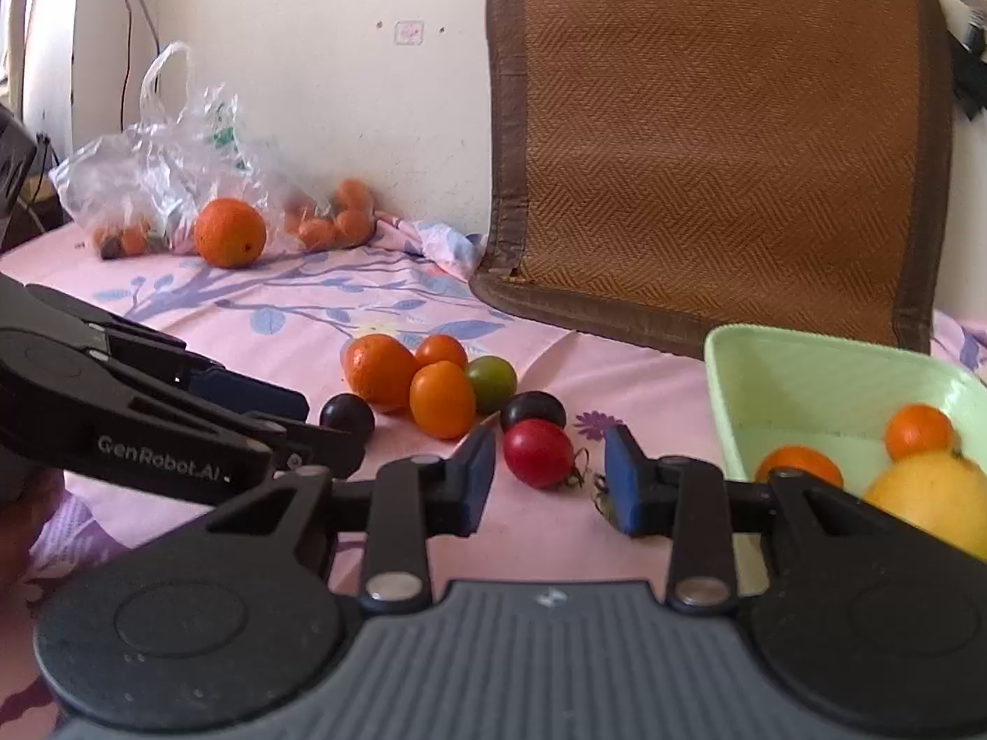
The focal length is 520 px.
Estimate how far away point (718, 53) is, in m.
0.352
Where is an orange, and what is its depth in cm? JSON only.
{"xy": [441, 396], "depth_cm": 22.7}
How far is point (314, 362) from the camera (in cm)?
28.5
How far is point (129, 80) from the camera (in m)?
0.593
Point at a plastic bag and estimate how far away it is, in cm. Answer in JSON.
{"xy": [138, 188], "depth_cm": 42.7}
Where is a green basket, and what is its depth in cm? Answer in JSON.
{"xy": [783, 387], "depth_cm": 26.0}
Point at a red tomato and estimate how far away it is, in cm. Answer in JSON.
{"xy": [538, 450], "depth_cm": 20.4}
